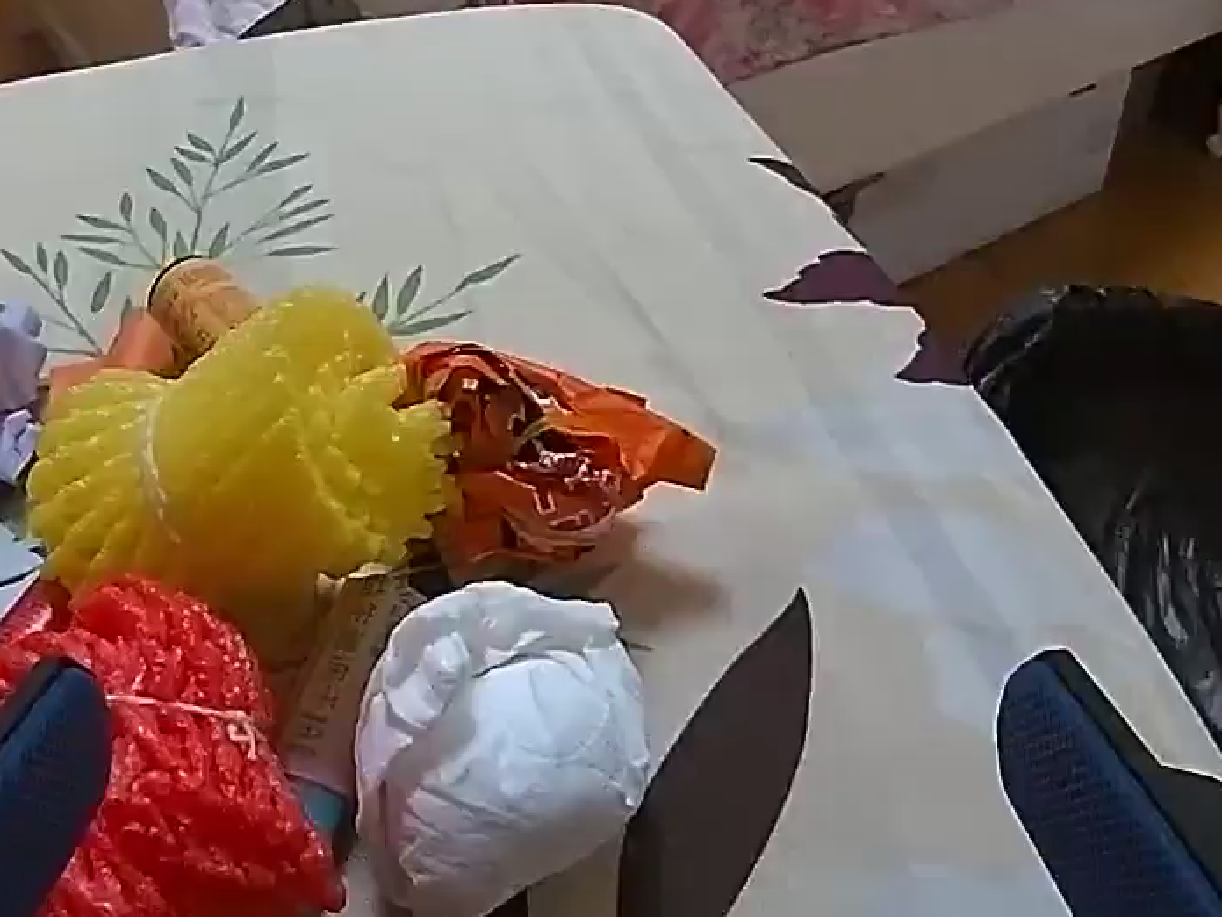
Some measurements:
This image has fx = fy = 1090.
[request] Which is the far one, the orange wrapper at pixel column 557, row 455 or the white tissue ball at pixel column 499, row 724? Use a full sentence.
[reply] Of the two, the orange wrapper at pixel column 557, row 455 and the white tissue ball at pixel column 499, row 724, the farther is the orange wrapper.
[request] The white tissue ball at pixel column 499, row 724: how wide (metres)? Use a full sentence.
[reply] A gripper closing on the white tissue ball at pixel column 499, row 724 needs an opening of about 0.046 m.
